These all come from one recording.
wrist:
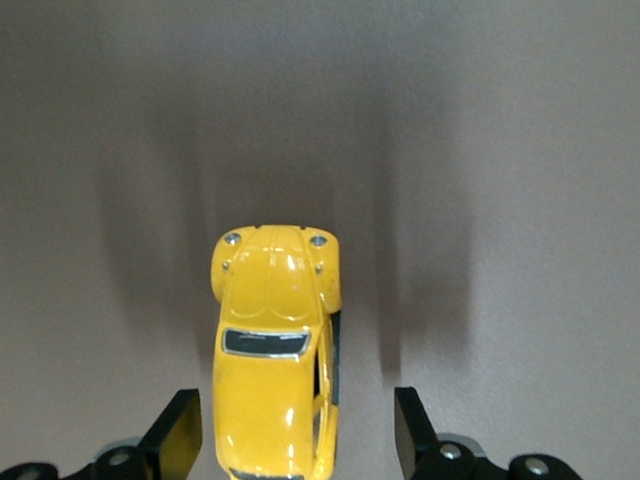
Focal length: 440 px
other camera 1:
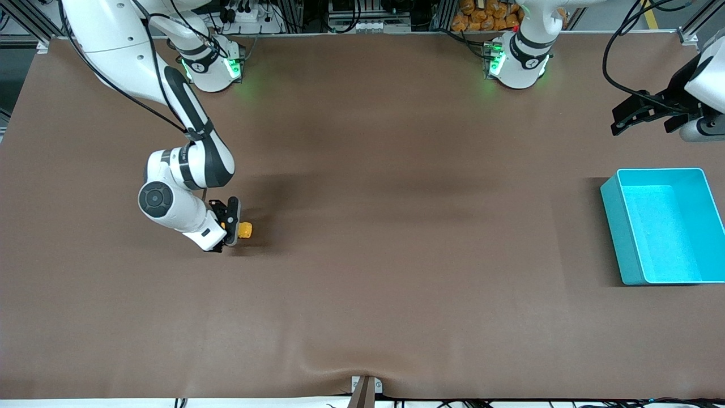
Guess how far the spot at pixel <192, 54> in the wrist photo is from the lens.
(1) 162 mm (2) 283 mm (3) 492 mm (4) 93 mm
1
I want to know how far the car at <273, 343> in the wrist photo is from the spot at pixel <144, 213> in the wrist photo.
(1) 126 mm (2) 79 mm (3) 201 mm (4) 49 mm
2
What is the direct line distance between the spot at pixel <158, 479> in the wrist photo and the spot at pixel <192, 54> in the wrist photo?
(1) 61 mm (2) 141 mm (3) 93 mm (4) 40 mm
2
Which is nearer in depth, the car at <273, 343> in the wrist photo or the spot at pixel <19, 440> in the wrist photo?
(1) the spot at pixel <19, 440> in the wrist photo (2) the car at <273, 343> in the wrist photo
2
